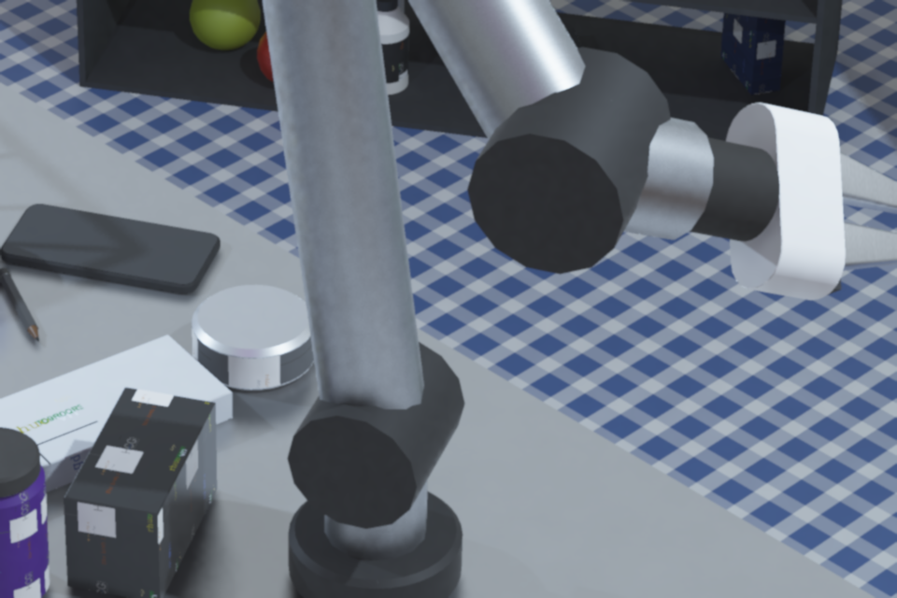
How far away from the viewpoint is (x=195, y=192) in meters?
4.216

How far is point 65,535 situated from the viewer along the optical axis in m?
2.395

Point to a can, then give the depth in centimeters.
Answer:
(252, 337), 258.8 centimeters

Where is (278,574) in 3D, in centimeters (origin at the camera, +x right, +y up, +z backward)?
(-10.9, -17.7, -243.5)

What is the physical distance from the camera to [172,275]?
2.694 meters

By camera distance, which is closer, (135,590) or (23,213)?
(135,590)

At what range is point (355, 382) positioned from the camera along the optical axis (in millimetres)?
2317

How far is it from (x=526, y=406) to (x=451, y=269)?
1.518 metres

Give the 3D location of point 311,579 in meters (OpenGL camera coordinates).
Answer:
(-0.086, -0.177, -2.394)

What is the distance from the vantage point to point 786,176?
2.059 m

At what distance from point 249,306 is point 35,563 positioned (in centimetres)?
31.0

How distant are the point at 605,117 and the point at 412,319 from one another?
0.382 m

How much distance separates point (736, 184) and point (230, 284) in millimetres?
738

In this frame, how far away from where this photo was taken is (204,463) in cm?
246.0

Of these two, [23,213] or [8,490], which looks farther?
[23,213]

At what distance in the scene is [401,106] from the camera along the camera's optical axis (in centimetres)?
435.9

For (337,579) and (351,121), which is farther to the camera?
(337,579)

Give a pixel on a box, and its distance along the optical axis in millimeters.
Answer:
(140, 494), 2382 millimeters

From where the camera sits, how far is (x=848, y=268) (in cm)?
209.8
